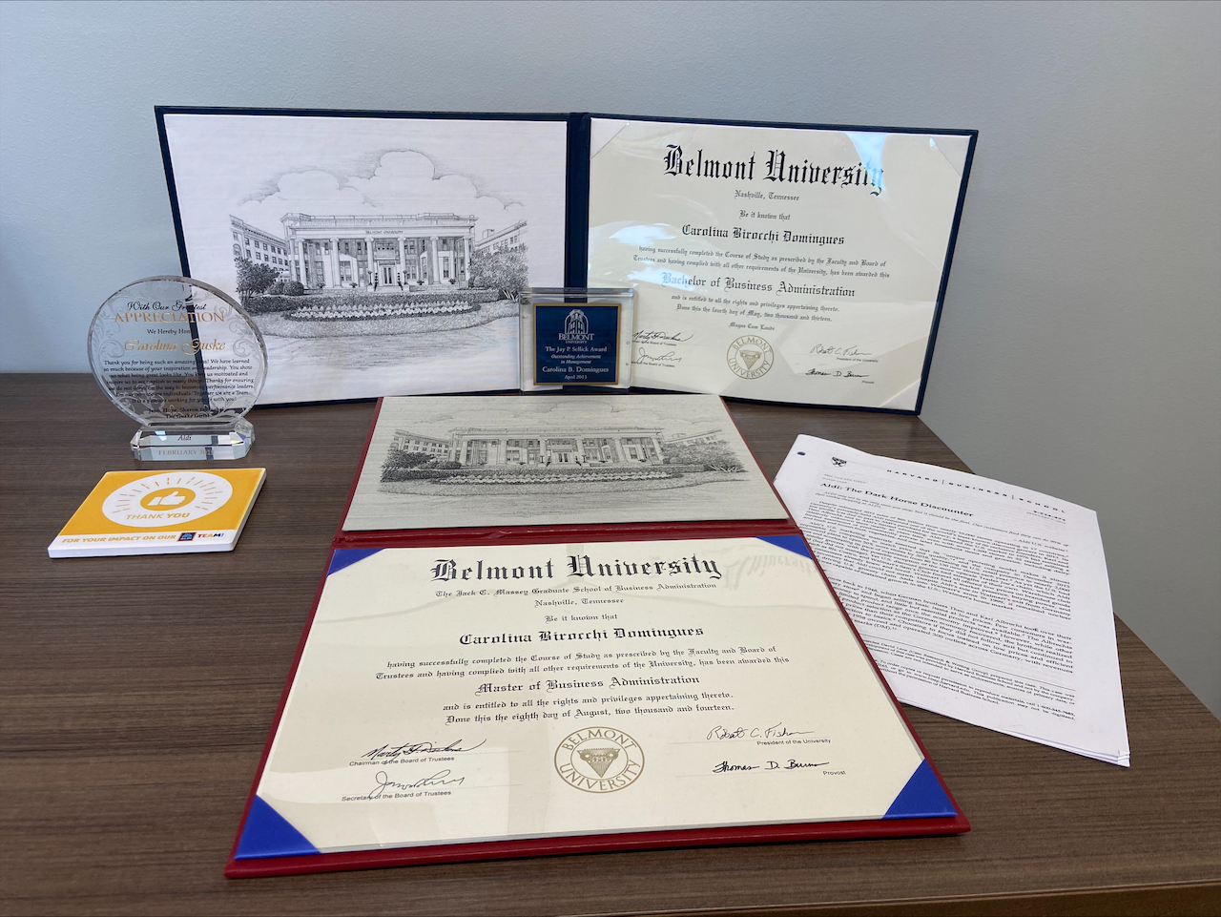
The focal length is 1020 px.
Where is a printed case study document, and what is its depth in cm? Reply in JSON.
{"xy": [968, 593], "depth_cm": 69.7}
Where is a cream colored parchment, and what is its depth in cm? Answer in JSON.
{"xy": [580, 695], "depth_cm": 58.3}
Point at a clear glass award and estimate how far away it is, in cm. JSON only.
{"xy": [179, 367], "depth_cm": 81.2}
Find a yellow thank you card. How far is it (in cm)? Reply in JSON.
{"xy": [161, 514], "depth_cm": 73.3}
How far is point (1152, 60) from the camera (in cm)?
98.3
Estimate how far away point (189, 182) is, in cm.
81.9
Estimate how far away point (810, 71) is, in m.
0.96
